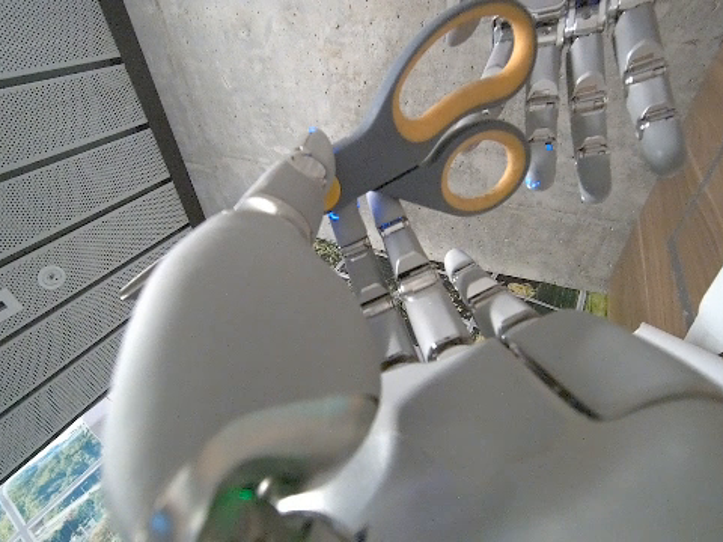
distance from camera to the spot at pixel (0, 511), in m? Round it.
It's 0.45 meters away.
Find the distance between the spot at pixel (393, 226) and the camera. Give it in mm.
Its depth is about 139 millimeters.
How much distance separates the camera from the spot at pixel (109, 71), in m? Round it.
It's roughly 1.12 meters from the lens.
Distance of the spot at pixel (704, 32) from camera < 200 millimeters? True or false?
false
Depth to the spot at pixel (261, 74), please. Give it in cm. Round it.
I'd estimate 100 centimeters.
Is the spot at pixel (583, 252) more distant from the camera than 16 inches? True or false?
true
